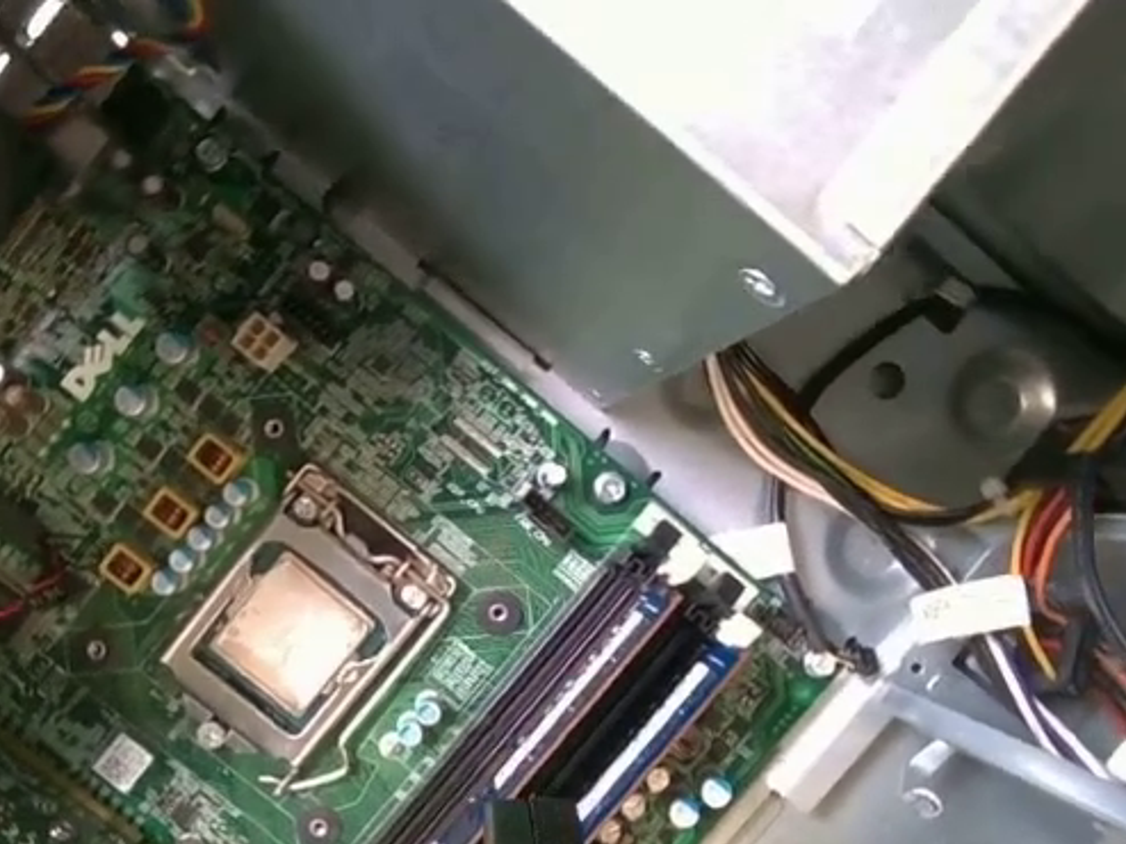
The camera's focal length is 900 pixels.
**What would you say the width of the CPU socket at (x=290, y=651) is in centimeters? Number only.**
6.7

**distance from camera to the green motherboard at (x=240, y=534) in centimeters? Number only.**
23.3

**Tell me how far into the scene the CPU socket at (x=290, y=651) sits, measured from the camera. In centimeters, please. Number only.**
23.3

